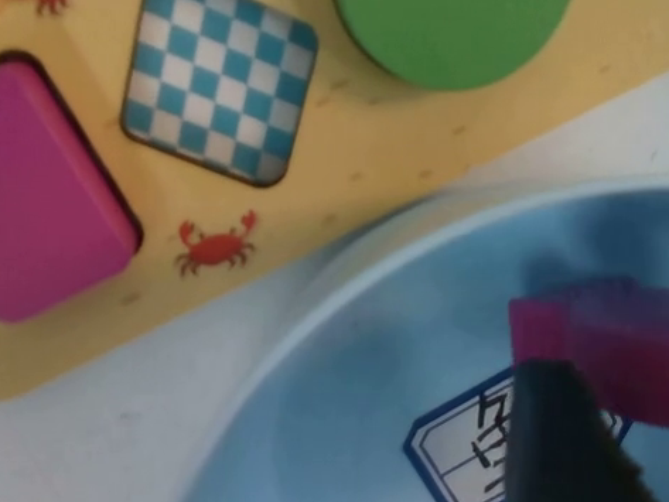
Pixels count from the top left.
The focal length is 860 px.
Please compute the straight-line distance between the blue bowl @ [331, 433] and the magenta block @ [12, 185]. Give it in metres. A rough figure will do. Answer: Roughly 0.07 metres
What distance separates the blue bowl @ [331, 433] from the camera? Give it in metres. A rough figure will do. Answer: Roughly 0.15 metres
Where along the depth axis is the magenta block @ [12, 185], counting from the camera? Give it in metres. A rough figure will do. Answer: Roughly 0.13 metres
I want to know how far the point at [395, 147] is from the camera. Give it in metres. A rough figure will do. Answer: Roughly 0.14 metres
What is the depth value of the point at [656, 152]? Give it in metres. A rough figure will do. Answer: Roughly 0.15 metres
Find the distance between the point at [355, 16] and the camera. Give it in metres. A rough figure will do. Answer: Roughly 0.12 metres
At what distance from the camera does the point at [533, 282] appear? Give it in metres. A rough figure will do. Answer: Roughly 0.14 metres
